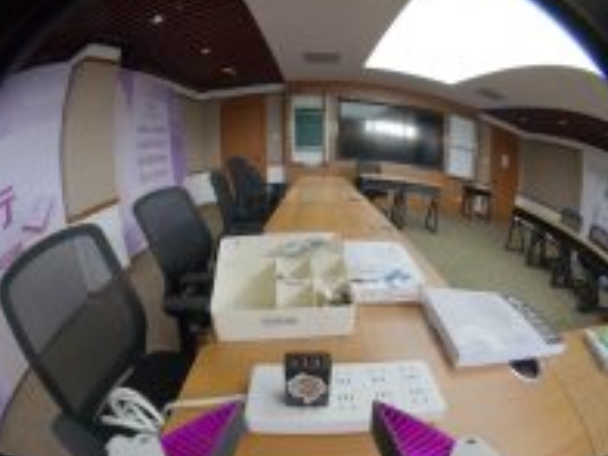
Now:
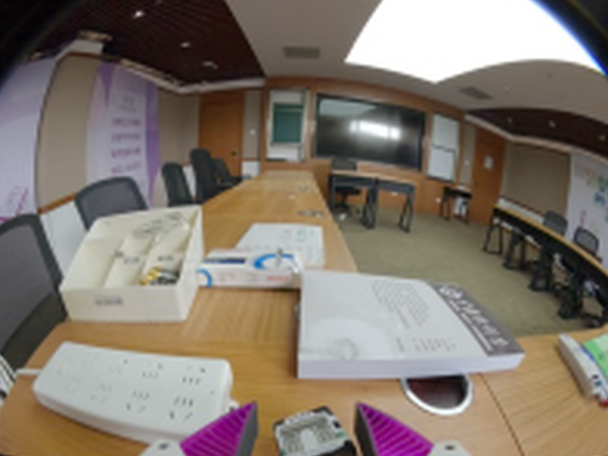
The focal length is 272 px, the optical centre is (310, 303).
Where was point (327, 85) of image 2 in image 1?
[346, 88]
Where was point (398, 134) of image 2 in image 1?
[418, 136]
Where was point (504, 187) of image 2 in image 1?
[520, 184]
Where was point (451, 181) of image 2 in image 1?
[470, 180]
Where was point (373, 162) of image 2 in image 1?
[395, 163]
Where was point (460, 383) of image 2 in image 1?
[534, 362]
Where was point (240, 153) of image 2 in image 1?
[264, 158]
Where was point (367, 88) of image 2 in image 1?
[385, 90]
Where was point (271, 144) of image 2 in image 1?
[295, 148]
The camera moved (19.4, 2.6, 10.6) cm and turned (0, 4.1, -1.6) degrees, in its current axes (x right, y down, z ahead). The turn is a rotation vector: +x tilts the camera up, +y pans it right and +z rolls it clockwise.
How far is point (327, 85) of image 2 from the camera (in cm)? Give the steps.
In image 1: (346, 88)
Lens distortion: too large to triangulate
Depth by eye ≈ 377.6 cm
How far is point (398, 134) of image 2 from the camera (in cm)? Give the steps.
In image 1: (418, 136)
Lens distortion: too large to triangulate
Depth by eye ≈ 432.5 cm
